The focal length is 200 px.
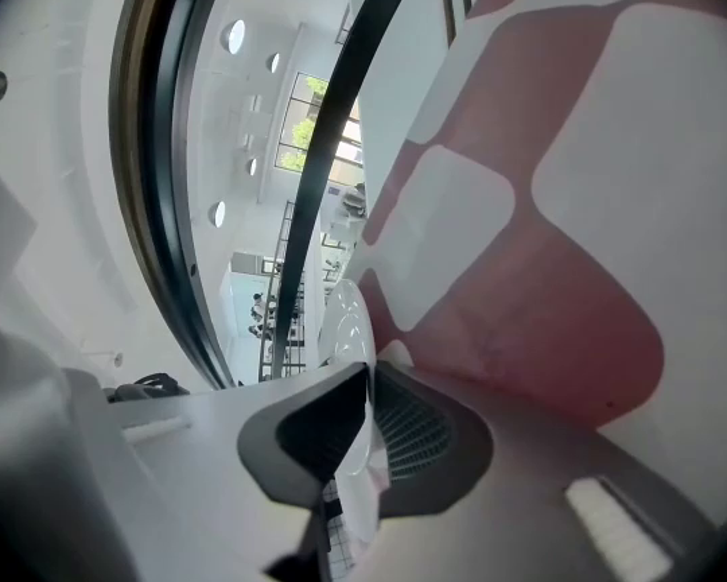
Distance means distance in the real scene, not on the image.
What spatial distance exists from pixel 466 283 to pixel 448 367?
0.136 feet

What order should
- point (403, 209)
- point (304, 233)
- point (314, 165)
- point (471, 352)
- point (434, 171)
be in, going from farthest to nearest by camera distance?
1. point (304, 233)
2. point (314, 165)
3. point (403, 209)
4. point (434, 171)
5. point (471, 352)

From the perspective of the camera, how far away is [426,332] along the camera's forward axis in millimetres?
110

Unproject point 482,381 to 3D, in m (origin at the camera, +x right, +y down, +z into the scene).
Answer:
(0.049, 0.039, 0.075)

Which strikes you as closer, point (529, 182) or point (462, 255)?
point (529, 182)

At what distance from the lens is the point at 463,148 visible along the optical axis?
0.087m

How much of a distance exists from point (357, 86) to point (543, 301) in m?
0.256

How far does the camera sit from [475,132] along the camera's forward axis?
0.079 meters

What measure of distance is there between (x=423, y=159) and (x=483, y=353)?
0.409 ft

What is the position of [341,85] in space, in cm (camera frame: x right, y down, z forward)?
(-2.7, -21.8, 15.7)

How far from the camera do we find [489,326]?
7.5 cm

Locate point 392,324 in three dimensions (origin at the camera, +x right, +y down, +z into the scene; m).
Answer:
(0.020, 0.023, 0.141)

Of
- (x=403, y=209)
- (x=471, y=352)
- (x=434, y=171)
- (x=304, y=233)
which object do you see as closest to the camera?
(x=471, y=352)

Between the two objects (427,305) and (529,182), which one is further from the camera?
(427,305)

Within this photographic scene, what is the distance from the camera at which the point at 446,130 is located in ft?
0.323

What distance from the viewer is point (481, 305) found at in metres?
0.080

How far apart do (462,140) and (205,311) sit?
20.24 inches

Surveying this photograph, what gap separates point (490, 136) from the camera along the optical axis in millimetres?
71

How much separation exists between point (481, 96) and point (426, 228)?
84mm

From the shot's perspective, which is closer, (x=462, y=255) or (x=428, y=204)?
(x=462, y=255)

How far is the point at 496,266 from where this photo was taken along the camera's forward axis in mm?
74

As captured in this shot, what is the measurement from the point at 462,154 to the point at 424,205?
3.8 centimetres

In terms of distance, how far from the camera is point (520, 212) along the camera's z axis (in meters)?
0.063
